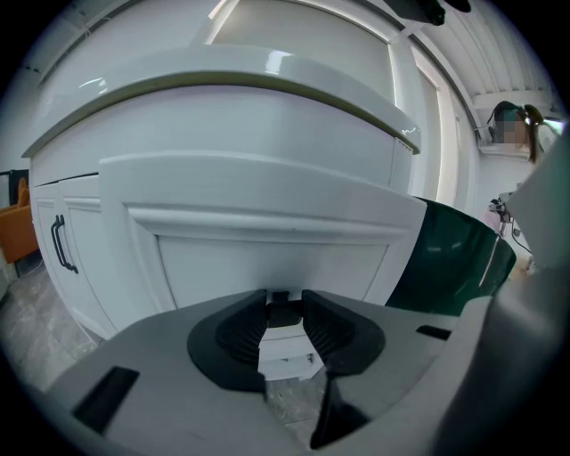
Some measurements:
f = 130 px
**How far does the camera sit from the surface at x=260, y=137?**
It's roughly 0.114 m from the lens.

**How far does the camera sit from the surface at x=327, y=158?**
It's roughly 0.135 m from the lens.

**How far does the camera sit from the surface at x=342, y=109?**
It's roughly 0.122 m from the lens.

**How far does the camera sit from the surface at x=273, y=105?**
It's roughly 0.111 m from the lens.

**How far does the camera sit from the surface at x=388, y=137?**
It's roughly 0.140 m from the lens.

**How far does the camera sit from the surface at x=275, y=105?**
It's roughly 0.111 m from the lens.

